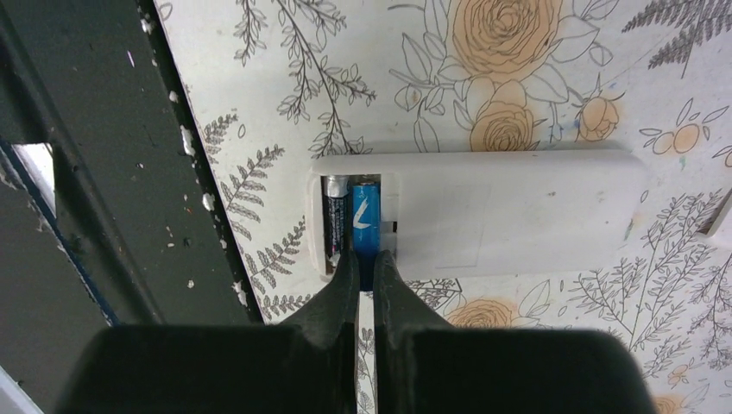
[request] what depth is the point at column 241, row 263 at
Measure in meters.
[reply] 0.166
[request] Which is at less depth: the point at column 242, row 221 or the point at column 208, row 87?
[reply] point at column 208, row 87
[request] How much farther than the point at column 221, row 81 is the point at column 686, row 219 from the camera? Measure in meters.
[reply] 0.051
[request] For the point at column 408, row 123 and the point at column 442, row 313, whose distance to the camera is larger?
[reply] point at column 442, row 313
